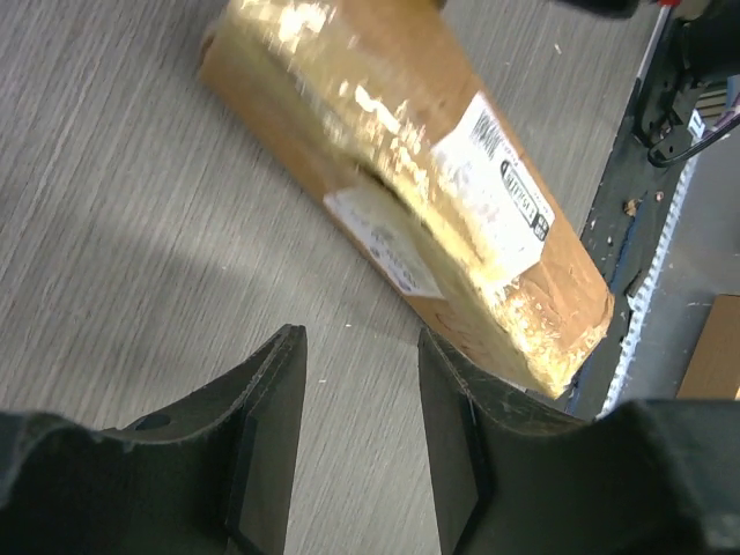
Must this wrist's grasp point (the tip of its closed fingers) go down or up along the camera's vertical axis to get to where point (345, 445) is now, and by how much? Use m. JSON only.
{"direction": "down", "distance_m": 0.081}

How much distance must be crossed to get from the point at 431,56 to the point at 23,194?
17.1cm

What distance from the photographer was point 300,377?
0.435ft

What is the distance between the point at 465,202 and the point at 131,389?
17.2 cm

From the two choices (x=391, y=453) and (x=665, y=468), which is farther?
(x=391, y=453)

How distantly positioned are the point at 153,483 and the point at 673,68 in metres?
0.491

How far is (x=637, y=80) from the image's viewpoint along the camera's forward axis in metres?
0.381

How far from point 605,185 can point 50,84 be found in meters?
0.377

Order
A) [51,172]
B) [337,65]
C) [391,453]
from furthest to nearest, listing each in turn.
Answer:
[391,453] → [51,172] → [337,65]

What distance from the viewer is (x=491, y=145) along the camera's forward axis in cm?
19.8

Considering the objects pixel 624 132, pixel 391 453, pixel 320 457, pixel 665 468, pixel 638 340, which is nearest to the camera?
pixel 665 468

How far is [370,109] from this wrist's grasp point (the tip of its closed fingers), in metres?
0.084

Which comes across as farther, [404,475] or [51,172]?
[404,475]

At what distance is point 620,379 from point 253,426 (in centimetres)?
42.9

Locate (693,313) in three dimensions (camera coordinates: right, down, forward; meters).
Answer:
(0.344, 0.036, 0.479)

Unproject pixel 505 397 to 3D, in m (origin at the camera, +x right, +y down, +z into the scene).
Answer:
(0.026, 0.023, 0.087)

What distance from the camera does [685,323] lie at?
1.545ft

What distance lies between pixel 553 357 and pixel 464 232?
0.093m

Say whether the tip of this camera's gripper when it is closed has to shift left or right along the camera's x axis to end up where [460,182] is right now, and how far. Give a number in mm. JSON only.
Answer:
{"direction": "right", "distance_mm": 41}

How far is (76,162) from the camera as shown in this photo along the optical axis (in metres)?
0.186

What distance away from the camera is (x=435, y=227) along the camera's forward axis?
188 mm

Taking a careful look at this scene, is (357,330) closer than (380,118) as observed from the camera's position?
No

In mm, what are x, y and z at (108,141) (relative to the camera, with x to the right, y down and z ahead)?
(-111, -59, 190)

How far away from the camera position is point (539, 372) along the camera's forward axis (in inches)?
9.32

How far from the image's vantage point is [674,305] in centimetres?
45.6

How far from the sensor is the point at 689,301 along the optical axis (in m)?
0.472

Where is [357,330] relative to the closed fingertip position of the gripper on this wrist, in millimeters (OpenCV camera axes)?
(-4, 11, 117)
